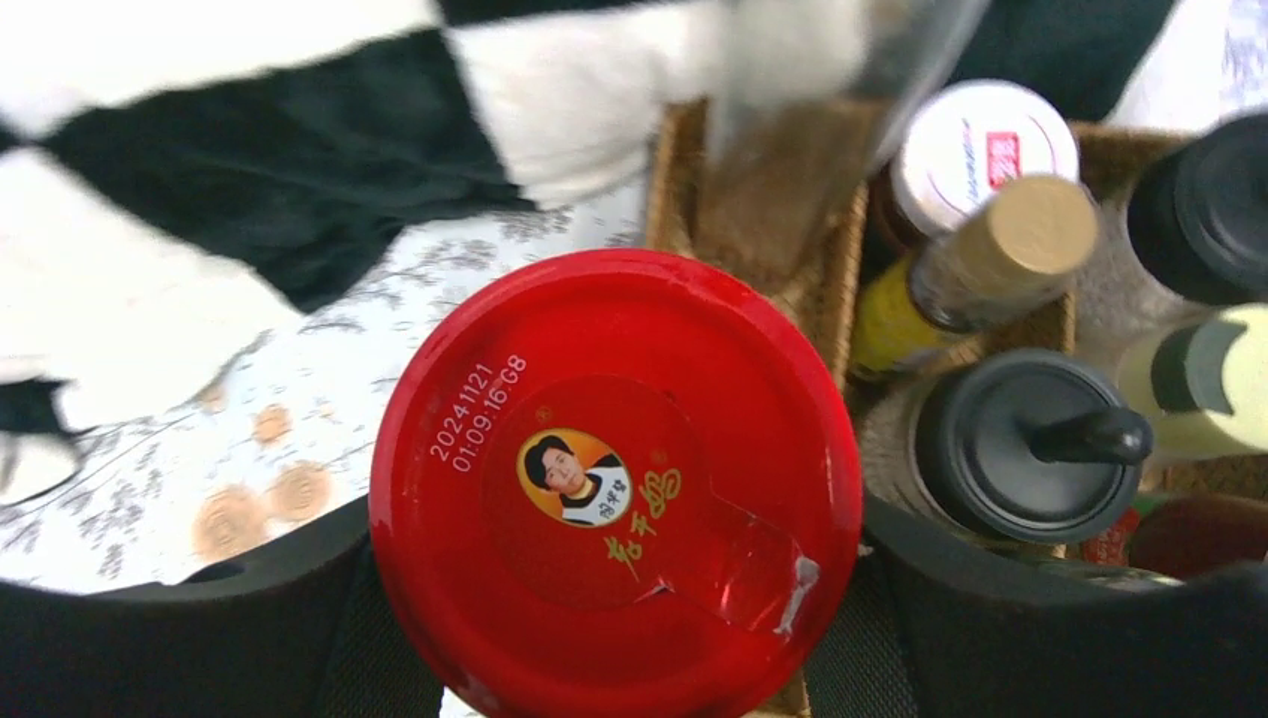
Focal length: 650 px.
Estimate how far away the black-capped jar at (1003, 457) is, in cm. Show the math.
Physical size ≈ 6.0 cm
Opposite edges: (997, 539), (1012, 350)
Size in pixels = √((1012 − 997)² + (539 − 350)²) = 190 px
Distance = focal length × physical size / size in pixels = 650 × 6.0 / 190 = 20.5 cm
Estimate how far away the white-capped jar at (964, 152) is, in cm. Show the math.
Physical size ≈ 6.2 cm
Opposite edges: (891, 182), (1059, 115)
Size in pixels = √((1059 − 891)² + (182 − 115)²) = 181 px
Distance = focal length × physical size / size in pixels = 650 × 6.2 / 181 = 22.3 cm
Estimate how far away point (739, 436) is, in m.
0.09
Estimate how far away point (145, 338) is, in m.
0.30
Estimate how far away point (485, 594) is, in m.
0.08
